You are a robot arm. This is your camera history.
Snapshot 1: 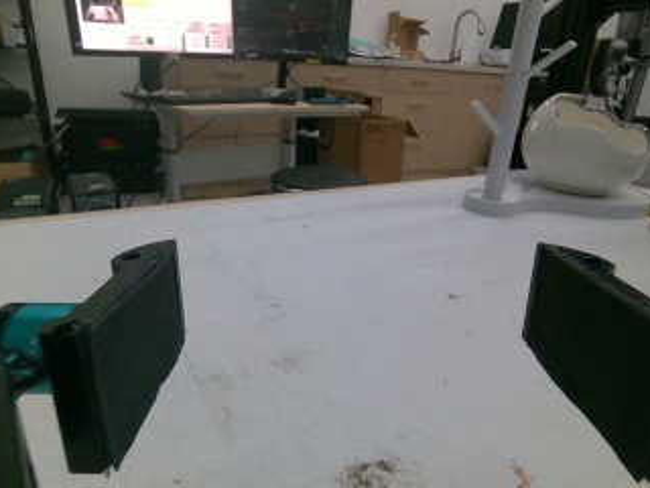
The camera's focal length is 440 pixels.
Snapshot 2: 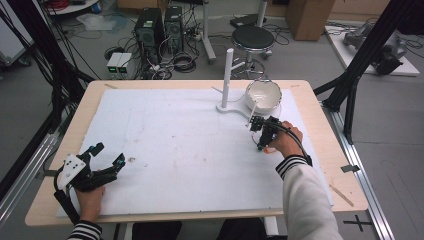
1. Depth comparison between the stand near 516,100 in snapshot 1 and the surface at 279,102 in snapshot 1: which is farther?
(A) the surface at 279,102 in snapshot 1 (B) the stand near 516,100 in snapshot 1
A
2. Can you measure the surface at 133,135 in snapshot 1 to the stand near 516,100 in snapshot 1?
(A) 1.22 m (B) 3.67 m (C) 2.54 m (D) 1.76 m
D
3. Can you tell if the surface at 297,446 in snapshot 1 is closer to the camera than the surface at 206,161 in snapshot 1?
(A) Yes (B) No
A
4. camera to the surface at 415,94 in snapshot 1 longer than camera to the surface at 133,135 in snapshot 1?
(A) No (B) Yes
B
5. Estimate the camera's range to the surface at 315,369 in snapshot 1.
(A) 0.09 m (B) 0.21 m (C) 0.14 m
B
